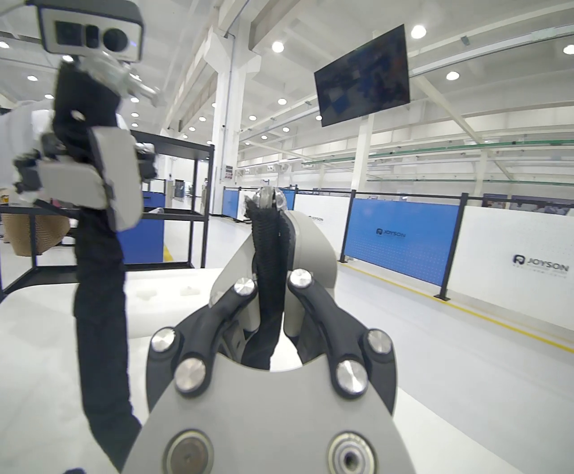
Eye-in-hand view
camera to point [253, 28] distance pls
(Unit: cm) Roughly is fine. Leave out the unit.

307

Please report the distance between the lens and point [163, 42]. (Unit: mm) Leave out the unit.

3510

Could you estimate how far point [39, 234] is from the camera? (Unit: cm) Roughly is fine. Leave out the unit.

108

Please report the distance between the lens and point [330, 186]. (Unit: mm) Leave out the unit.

4969

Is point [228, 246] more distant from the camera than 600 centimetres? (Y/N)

N

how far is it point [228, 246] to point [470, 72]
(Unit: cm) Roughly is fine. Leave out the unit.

493

